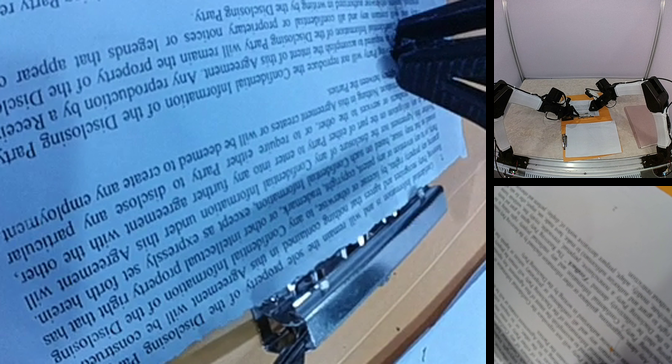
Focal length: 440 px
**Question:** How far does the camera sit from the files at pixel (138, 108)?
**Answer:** 9.2cm

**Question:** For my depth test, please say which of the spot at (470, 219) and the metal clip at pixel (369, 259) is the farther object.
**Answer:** The spot at (470, 219)

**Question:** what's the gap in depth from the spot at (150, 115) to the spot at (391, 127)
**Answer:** 5.6cm

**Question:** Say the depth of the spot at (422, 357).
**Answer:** 16.8cm

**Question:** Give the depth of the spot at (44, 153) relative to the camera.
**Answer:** 8.0cm

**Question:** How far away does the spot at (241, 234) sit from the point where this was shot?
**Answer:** 11.1cm

